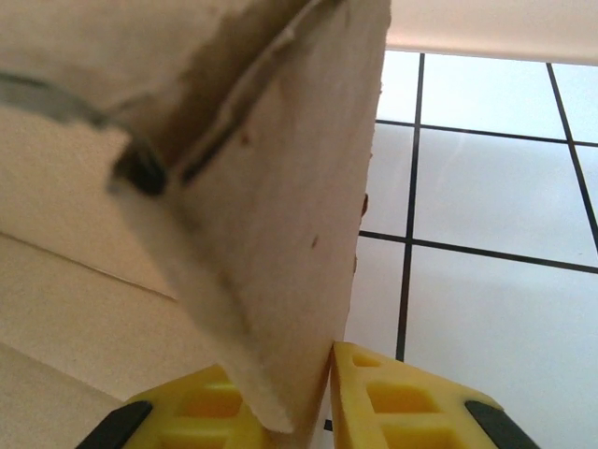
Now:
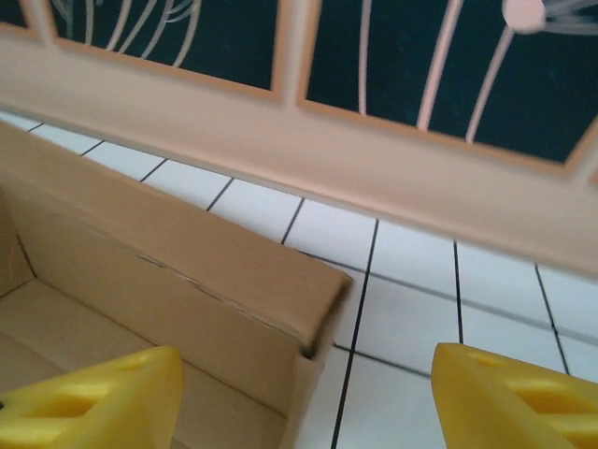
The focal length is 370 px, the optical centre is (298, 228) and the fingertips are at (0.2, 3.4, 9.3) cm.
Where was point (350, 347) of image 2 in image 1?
[405, 235]
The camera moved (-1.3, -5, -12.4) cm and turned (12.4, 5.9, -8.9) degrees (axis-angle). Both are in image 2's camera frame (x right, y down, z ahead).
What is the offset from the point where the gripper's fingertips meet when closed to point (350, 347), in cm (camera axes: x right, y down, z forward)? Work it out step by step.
In image 1: (405, 235)
Lens distortion: small
With the camera's turn undone = (405, 235) rotated by (-12.4, -5.9, 8.9) degrees = (359, 329)
Parallax in y = 329 - 347 = -18 px
Pixels from centre = 329 - 228 = 101 px
Depth = (focal length × move down - pixels from centre × move ahead) / parallax = (370 × (-5) - 101 × (-12.4)) / (-18) = (-1850 - (-1252.4)) / (-18) = -597.6 / (-18) = 33.2 cm
Right of the camera = (x - centre x) × depth / focal length = (350 - 298) × 33.2 / 370 = 4.7 cm
Down from the camera = (y - centre y) × depth / focal length = (347 - 228) × 33.2 / 370 = 10.7 cm
Offset = (right, down, depth) - fingertips = (4.7, 10.7, 33.2) - (0.2, 3.4, 9.3) = (4.5, 7.3, 23.9) cm
Between the fingers? no
